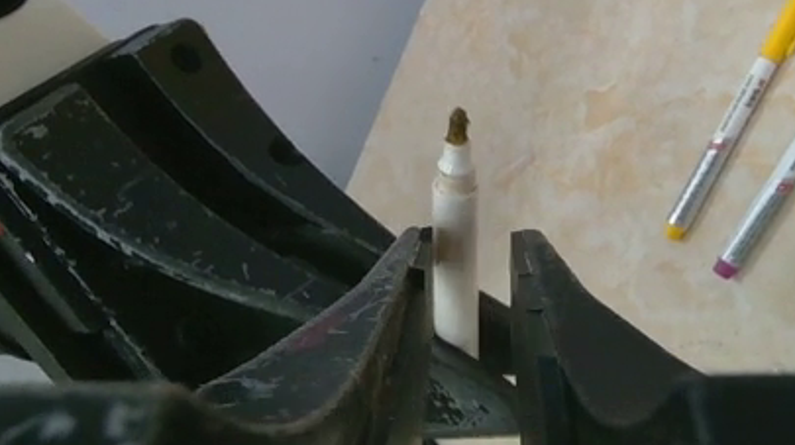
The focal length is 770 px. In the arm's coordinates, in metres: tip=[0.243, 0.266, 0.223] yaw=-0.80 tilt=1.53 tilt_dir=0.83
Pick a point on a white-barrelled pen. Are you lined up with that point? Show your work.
White-barrelled pen: pixel (458, 173)
Where the gripper would land if lowered vertically: (475, 243)
Error right in the picture ≈ 0.011 m, after correcting for the viewing angle (in raw pixels, the point is left of the landing spot)
Error up in the picture ≈ 0.004 m
Picture right, in the arm's axes = (cos(yaw), sin(yaw)) = (cos(-0.80), sin(-0.80)) = (0.697, -0.717)
Picture up, in the arm's axes = (-sin(yaw), cos(yaw)) = (0.717, 0.697)
Move = error right × picture right + error up × picture up = 0.011 × (0.697, -0.717) + 0.004 × (0.717, 0.697) = (0.011, -0.005) m
Goal = tip + move = (0.243, 0.266) + (0.011, -0.005) = (0.254, 0.261) m
Length of the move = √(0.011² + (-0.005)²) = 0.012 m
Lined up (within 0.02 m)? 0.012 < 0.02, so yes
